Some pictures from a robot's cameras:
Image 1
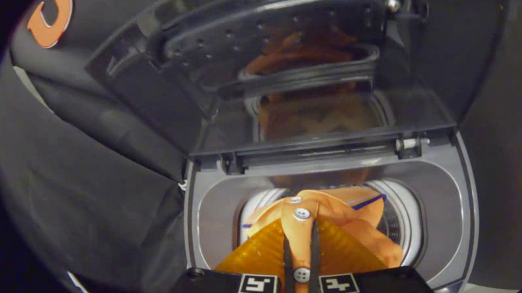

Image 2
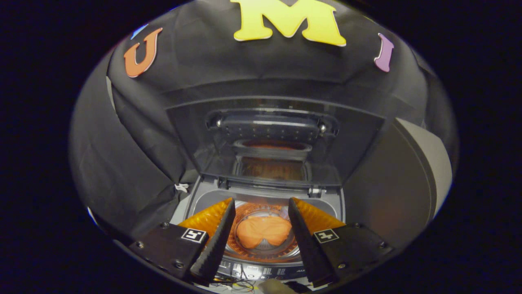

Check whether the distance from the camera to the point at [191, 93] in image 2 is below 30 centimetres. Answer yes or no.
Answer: No
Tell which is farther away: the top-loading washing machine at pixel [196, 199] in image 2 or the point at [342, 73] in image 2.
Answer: The point at [342, 73] in image 2
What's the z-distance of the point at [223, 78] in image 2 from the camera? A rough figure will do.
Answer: ~39 centimetres
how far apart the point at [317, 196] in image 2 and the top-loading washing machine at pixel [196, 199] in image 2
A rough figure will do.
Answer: ~29 centimetres
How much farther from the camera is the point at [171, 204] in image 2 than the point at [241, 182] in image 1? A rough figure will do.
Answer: 60 centimetres
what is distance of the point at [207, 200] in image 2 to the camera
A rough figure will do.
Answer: ~28 centimetres
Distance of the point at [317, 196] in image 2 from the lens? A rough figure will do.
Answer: ~26 centimetres
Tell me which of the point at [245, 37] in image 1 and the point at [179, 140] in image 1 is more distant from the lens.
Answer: The point at [179, 140] in image 1
